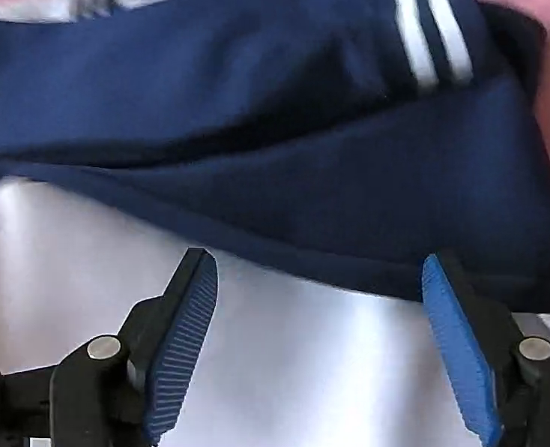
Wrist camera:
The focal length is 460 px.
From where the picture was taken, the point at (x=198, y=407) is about 5.8 inches away.
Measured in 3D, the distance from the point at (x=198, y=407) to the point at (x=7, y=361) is 3.2 inches.
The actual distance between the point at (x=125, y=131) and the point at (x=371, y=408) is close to 6.8 inches.
